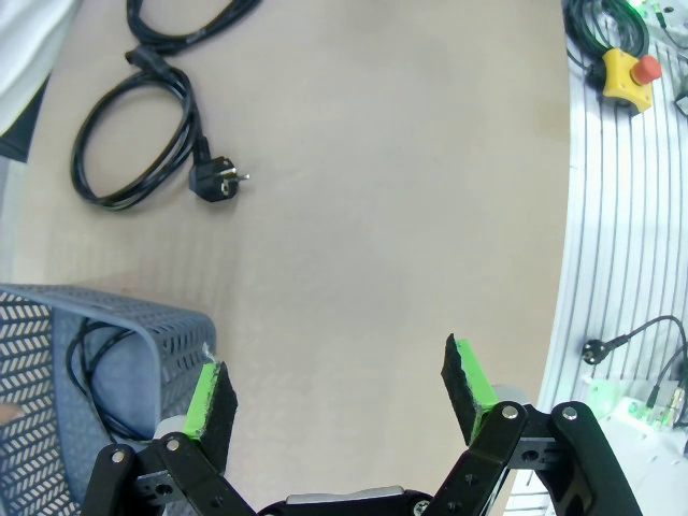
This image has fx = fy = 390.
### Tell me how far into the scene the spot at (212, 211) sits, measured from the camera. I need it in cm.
about 33.8 cm

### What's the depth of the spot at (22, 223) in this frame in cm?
about 34.8 cm

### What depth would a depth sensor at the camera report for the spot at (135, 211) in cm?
about 34.1 cm

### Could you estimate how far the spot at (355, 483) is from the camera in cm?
about 33.4 cm

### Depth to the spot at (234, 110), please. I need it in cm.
about 33.7 cm

